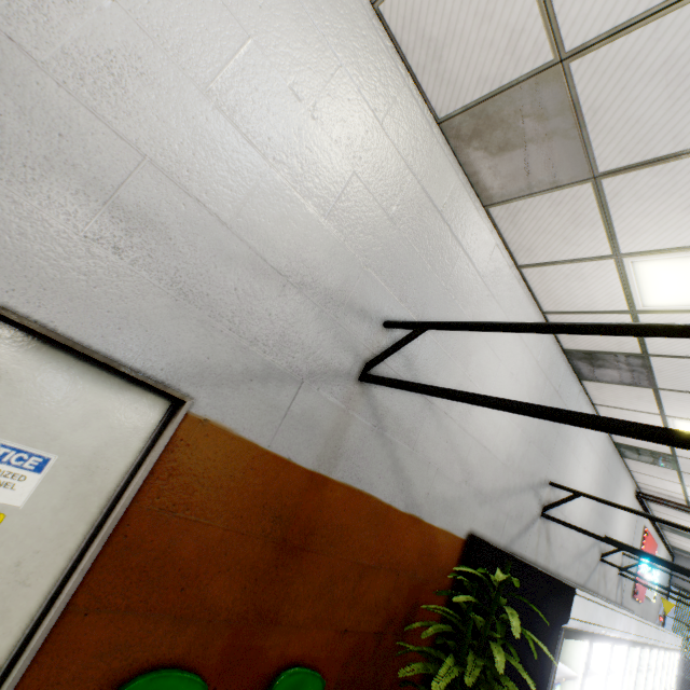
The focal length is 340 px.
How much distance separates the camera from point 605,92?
2131mm

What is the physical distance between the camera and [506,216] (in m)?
3.26

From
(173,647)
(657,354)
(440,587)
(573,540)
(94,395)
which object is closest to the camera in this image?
(94,395)

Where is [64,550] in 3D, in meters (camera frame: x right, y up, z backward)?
(-1.21, -0.88, -1.48)

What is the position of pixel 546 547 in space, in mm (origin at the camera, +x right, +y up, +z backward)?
(2843, -2859, -4879)

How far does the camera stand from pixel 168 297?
1.61 m

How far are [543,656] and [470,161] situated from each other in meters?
4.02

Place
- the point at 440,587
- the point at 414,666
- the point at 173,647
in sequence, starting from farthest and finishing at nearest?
1. the point at 440,587
2. the point at 414,666
3. the point at 173,647

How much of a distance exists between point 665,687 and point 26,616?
12.4m

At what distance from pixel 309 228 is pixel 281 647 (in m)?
2.58

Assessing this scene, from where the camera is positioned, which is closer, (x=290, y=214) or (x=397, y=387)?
(x=290, y=214)

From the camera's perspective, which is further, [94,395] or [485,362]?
[485,362]

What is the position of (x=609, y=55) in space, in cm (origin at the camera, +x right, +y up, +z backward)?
(152, 166, -198)

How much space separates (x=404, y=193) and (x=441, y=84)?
0.80 metres

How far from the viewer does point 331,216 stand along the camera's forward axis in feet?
7.13

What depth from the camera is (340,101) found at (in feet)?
7.09

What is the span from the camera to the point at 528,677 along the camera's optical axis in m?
2.23

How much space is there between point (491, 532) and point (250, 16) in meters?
4.74

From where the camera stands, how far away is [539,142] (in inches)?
101

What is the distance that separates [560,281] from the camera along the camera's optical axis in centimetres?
369

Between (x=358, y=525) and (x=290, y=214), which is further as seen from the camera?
(x=358, y=525)

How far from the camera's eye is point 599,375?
494 centimetres

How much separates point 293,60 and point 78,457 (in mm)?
2305
